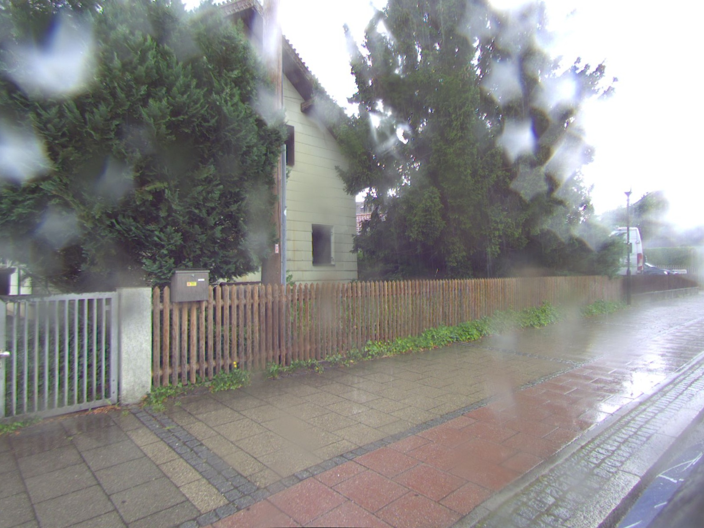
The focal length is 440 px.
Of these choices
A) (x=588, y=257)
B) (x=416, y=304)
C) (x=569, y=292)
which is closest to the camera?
(x=416, y=304)

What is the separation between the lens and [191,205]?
14.6 ft

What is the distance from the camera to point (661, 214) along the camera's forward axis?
34.7 metres

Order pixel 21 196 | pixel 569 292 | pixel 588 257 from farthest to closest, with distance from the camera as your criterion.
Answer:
1. pixel 588 257
2. pixel 569 292
3. pixel 21 196

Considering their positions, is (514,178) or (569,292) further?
(569,292)

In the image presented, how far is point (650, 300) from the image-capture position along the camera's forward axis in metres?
16.9

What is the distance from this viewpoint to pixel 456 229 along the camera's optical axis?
31.4ft

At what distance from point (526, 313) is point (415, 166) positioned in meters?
3.98

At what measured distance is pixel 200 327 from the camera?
575cm

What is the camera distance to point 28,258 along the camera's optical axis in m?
4.36

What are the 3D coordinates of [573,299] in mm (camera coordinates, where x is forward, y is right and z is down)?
(11898, 5765, 899)

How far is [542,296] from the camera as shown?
10.6 metres

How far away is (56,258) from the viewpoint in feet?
14.7

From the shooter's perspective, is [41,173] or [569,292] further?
[569,292]

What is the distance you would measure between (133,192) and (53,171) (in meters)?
1.17

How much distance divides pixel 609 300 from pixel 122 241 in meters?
13.8

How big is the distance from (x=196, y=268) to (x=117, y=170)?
123cm

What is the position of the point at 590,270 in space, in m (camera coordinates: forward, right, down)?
(14.21, 7.41, 0.19)

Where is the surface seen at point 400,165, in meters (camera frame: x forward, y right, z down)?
(11.03, 1.19, -2.37)

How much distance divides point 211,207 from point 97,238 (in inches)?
47.6

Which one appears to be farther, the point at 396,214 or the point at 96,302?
the point at 396,214

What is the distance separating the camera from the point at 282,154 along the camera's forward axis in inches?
221

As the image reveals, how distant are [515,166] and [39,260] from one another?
9.21 meters
